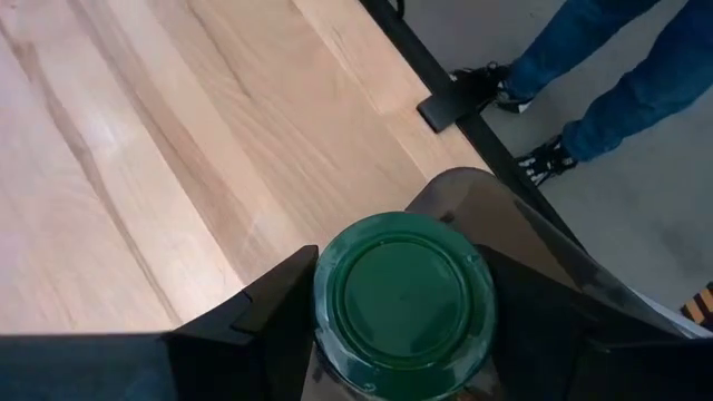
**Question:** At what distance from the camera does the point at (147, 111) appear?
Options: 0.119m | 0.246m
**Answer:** 0.246m

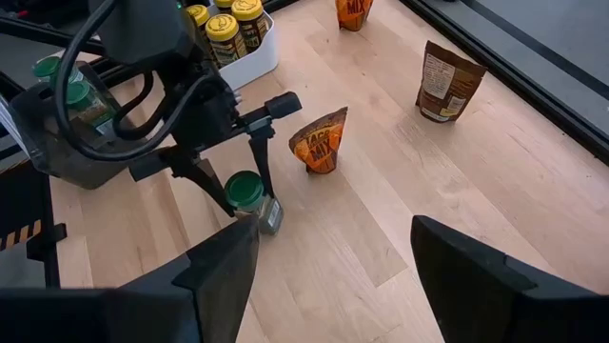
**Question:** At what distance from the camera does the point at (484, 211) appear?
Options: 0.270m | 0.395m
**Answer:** 0.395m

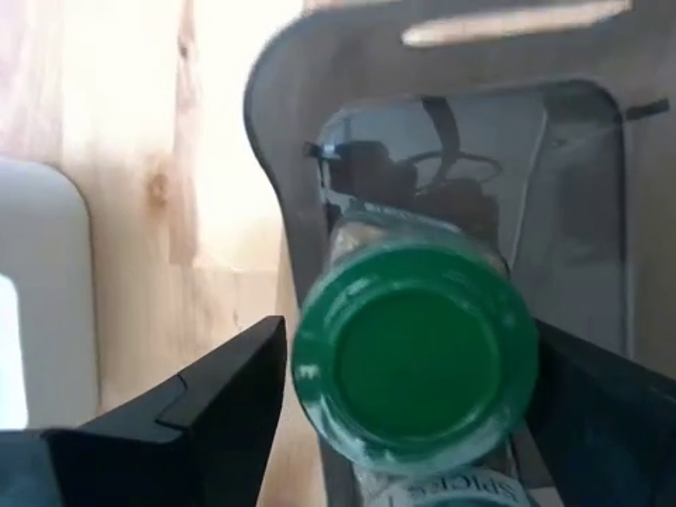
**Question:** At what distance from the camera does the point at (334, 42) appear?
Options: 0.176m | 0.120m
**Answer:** 0.176m

